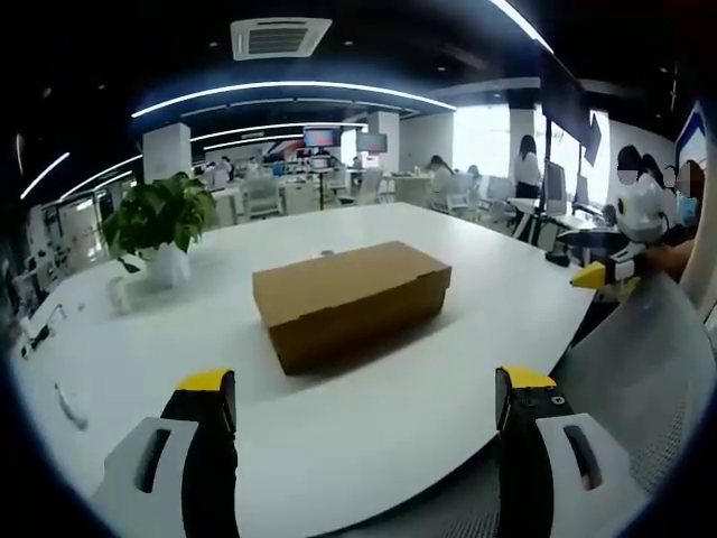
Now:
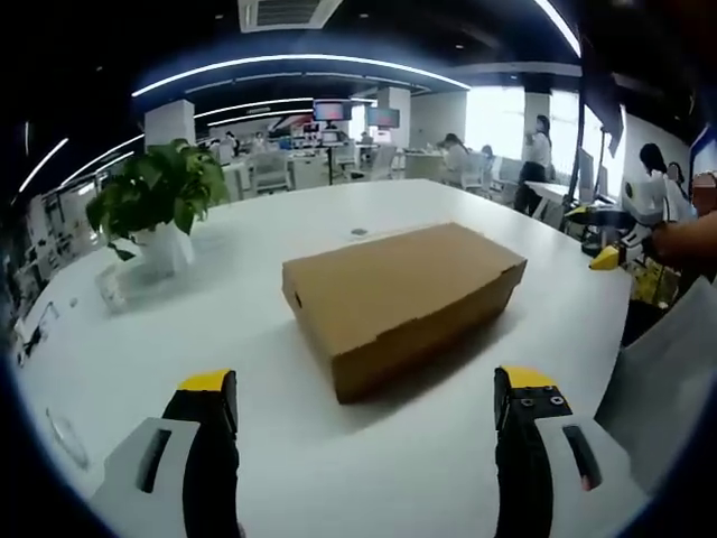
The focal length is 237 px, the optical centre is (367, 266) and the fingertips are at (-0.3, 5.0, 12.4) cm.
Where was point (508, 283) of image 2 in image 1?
[435, 287]
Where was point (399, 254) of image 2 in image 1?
[338, 266]
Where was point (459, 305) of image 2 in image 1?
[376, 300]
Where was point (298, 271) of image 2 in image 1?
[262, 278]
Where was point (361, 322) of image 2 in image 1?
[296, 308]
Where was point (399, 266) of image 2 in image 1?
[335, 273]
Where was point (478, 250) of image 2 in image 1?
[408, 260]
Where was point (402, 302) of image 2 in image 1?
[327, 296]
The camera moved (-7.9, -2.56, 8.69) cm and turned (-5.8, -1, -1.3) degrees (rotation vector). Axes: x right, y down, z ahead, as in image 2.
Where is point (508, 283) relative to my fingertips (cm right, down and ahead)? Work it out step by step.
In image 1: (435, 287)
Lens distortion: too large to triangulate
Depth ≈ 27.8 cm
Right of the camera ≈ 19.0 cm
Down from the camera ≈ 2.2 cm
From the fingertips = (right, down, depth) - fingertips = (19.0, 2.2, 27.8) - (-0.3, 5.0, 12.4) = (19.3, -2.8, 15.4) cm
Between the fingers? no
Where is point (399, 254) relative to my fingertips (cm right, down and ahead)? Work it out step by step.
In image 1: (338, 266)
Lens distortion: small
With the camera's turn undone = (338, 266) rotated by (5.8, 1, 1.3) degrees = (342, 241)
Parallax in x = 342 - 399 = -57 px
Pixels from centre = 342 - 367 = -25 px
Depth = (focal length * move right - pixels from centre * move ahead) / parallax = (237 * (-7.9) - (-25) * 8.69) / (-57) = (-1872.3 - (-217.25)) / (-57) = -1655.05 / (-57) = 29.0 cm
Right of the camera = (x - centre x) * depth / focal length = (399 - 367) * 29.0 / 237 = 3.9 cm
Down from the camera = (y - centre y) * depth / focal length = (254 - 266) * 29.0 / 237 = -1.5 cm
From the fingertips = (right, down, depth) - fingertips = (3.9, -1.5, 29.0) - (-0.3, 5.0, 12.4) = (4.2, -6.5, 16.6) cm
Between the fingers? no
